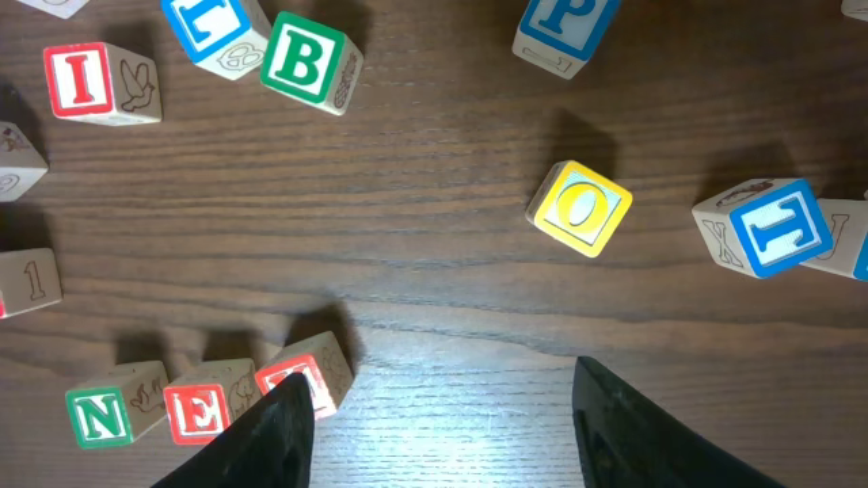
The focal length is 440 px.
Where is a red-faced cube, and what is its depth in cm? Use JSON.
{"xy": [103, 87], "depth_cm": 18.7}
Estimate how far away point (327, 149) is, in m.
0.211
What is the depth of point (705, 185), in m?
0.197
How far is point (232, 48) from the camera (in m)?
0.184
